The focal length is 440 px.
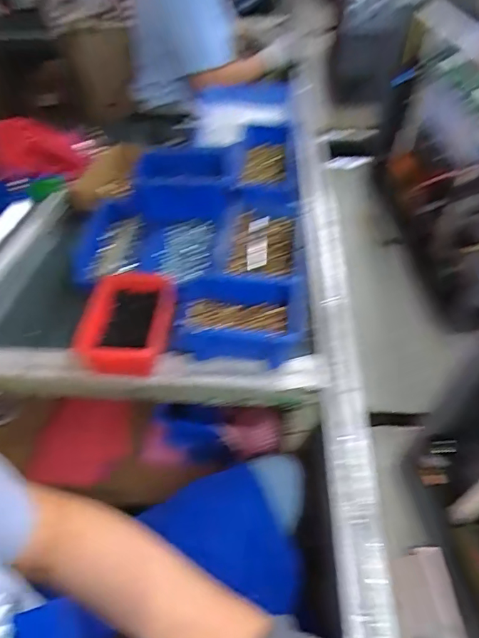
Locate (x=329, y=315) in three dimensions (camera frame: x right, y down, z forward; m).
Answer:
(0.137, -0.006, 0.673)

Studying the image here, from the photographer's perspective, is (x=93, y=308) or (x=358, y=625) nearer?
(x=358, y=625)

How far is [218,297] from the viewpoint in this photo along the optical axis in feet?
2.01

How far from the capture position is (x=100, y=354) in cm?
52.9

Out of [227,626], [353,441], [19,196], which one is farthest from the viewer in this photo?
[19,196]

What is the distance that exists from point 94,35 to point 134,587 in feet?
5.43

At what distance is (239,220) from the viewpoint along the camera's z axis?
0.70 metres

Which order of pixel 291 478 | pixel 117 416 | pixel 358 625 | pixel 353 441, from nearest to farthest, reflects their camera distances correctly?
1. pixel 358 625
2. pixel 353 441
3. pixel 291 478
4. pixel 117 416

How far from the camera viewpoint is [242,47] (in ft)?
4.46

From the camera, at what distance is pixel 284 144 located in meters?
0.75

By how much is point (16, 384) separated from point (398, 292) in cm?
61.9

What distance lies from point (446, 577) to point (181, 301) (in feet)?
1.44

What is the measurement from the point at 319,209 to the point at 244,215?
199 millimetres

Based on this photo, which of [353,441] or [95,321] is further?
[95,321]

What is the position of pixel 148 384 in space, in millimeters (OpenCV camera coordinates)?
(-115, 84, 559)

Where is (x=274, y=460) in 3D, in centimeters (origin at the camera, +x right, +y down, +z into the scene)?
(4.9, 20.2, 63.1)

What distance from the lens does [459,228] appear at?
26.54 inches

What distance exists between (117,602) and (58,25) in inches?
75.35

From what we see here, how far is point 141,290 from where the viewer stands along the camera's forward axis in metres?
0.64

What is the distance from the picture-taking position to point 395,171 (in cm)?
82.0

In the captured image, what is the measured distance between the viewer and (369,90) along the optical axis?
1187 mm

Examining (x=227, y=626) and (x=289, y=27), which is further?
(x=289, y=27)

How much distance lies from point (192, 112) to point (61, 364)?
0.62 m
